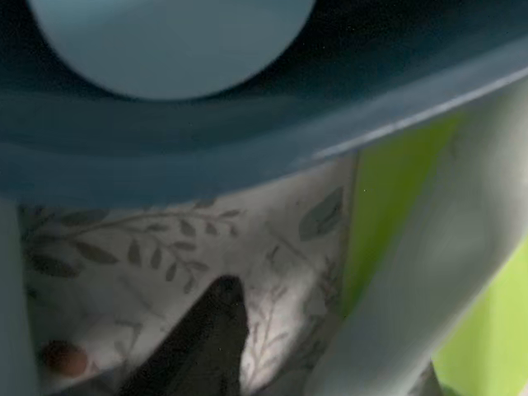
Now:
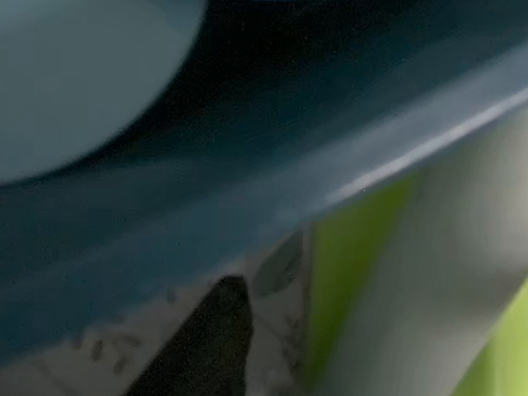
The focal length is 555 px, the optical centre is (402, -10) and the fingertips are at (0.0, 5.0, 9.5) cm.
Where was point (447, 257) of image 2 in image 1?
[471, 202]
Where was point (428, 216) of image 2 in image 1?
[458, 169]
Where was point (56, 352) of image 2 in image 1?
[139, 268]
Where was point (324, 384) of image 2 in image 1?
[357, 314]
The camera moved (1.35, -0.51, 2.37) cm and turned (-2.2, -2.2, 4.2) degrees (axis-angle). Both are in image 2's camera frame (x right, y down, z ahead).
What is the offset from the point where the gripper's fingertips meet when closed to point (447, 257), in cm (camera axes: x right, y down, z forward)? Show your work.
Match in image 1: (471, 202)
Lens distortion: small
Corrected for the turn = (471, 202) rotated by (2.2, 2.2, -4.2) degrees = (506, 173)
Shift in y = 173 - 257 = -84 px
Pixels from centre = 173 - (-10) = 183 px
Depth = (focal length · move down - pixels from centre · move ahead) / shift = (555 · (-0.51) - 183 · 2.37) / (-84) = (-283.05 - 433.71) / (-84) = -716.76 / (-84) = 8.5 cm
Right of the camera ≈ 0.7 cm
Down from the camera ≈ 3.8 cm
Offset = (right, down, depth) - fingertips = (0.7, 3.8, 8.5) - (0.0, 5.0, 9.5) = (0.7, -1.2, -1.0) cm
Would closing now pinch that exact spot? maybe
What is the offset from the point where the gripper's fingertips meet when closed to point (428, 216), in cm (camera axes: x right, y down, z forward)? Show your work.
Match in image 1: (458, 169)
Lens distortion: small
Corrected for the turn = (458, 169) rotated by (2.2, 2.2, -4.2) degrees = (491, 141)
Shift in y = 141 - 216 = -75 px
Pixels from centre = 141 - (-10) = 151 px
Depth = (focal length · move down - pixels from centre · move ahead) / shift = (555 · (-0.51) - 151 · 2.37) / (-75) = (-283.05 - 357.87) / (-75) = -640.92 / (-75) = 8.5 cm
Right of the camera ≈ 0.4 cm
Down from the camera ≈ 3.3 cm
Offset = (right, down, depth) - fingertips = (0.4, 3.3, 8.5) - (0.0, 5.0, 9.5) = (0.4, -1.7, -1.0) cm
Would closing now pinch that exact spot? no
